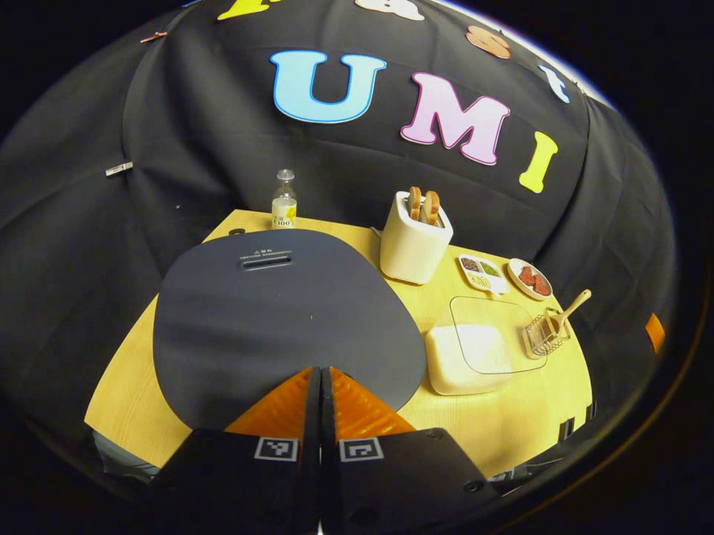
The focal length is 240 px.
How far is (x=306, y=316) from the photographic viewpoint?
17.6cm

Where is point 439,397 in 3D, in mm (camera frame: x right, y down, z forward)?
(150, 243, 329)

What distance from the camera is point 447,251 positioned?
734mm

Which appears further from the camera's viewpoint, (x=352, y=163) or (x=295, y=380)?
(x=352, y=163)

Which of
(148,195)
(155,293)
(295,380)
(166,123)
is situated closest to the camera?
(295,380)

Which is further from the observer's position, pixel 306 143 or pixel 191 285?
pixel 306 143

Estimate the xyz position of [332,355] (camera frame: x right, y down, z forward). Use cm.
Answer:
(-1.6, 7.2, 15.9)

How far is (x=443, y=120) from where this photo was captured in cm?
55.8

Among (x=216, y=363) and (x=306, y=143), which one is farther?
(x=306, y=143)

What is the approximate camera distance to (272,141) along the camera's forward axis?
56.6cm

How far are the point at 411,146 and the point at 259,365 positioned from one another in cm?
72.1

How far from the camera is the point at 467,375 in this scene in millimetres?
300

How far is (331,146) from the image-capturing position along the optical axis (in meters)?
0.60

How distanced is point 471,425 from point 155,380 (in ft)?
1.70

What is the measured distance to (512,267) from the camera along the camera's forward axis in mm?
719

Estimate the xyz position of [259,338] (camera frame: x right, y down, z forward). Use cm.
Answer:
(-6.9, 5.9, 15.5)

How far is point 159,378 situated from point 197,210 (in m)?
0.74

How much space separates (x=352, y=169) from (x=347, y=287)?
567 millimetres

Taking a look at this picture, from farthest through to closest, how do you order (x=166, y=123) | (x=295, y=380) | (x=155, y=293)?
(x=155, y=293) > (x=166, y=123) > (x=295, y=380)

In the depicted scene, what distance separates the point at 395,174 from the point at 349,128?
208 mm

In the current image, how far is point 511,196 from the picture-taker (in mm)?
727

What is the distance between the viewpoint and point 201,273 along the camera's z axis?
0.587 ft

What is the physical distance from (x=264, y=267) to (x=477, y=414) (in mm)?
433
